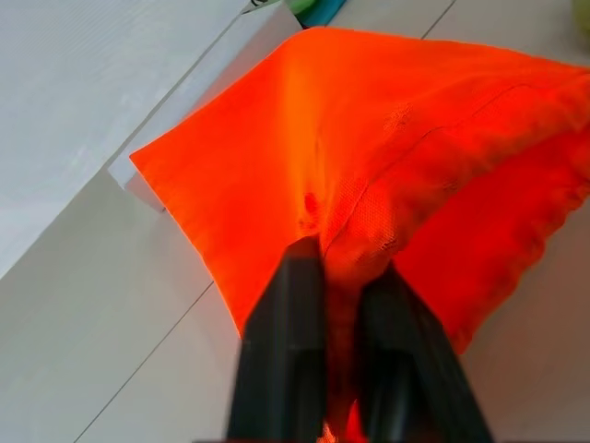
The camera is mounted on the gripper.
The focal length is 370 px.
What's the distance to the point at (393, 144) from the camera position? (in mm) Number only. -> 69
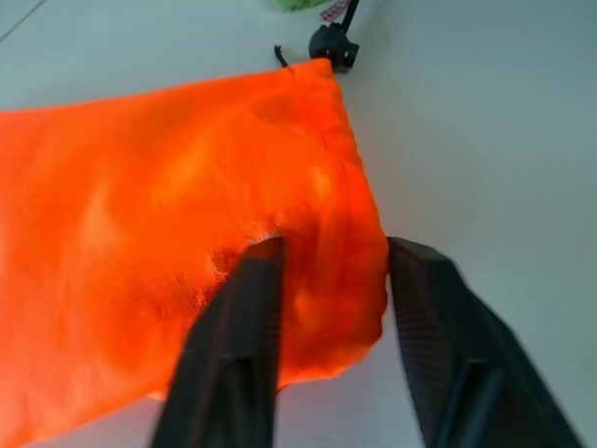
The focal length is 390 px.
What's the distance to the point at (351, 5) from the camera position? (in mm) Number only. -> 185
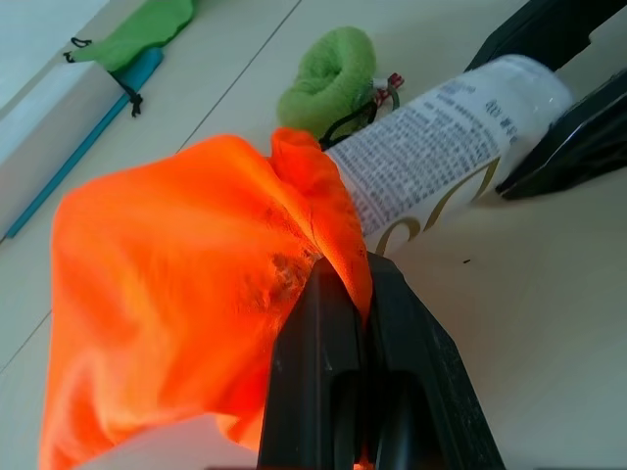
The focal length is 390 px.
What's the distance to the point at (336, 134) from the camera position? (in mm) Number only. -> 191
